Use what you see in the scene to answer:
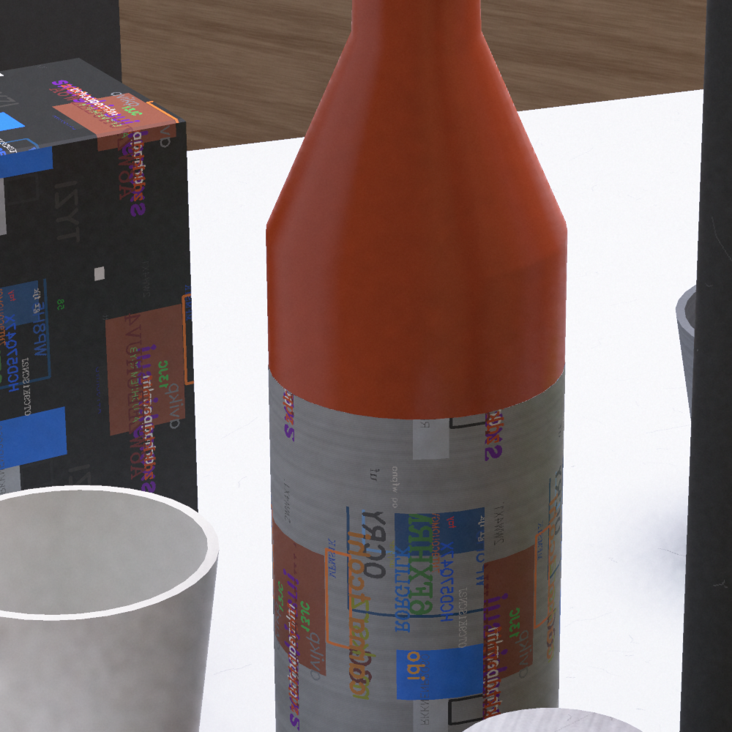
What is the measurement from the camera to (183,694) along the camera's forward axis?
80.5 centimetres

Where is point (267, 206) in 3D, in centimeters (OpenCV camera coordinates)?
(-4.3, -6.9, 133.7)

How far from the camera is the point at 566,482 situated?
107.4 cm

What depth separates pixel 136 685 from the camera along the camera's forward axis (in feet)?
2.591

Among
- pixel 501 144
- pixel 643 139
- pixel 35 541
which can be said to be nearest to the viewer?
pixel 501 144

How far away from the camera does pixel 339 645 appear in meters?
0.782

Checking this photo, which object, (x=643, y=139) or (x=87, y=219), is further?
(x=643, y=139)

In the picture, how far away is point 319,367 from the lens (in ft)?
2.478

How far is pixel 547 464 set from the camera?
777 millimetres

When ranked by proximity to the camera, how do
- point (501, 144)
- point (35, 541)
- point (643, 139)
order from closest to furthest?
point (501, 144) → point (35, 541) → point (643, 139)

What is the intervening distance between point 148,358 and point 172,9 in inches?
114.62

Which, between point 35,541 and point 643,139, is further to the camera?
point 643,139

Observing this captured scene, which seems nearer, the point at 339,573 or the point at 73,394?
the point at 339,573

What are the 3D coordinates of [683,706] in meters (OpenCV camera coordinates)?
(0.074, 0.079, 0.717)

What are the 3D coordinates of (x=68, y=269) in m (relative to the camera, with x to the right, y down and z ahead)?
(-0.084, -0.027, 0.863)

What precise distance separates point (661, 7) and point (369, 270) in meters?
2.712

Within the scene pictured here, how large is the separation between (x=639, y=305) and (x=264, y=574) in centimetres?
27.6

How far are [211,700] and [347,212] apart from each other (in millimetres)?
239

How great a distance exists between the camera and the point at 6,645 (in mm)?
779

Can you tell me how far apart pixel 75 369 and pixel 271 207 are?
1.537 feet

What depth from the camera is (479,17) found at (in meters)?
0.746

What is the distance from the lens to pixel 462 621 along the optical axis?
774 millimetres

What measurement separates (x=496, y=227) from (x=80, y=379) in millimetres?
180
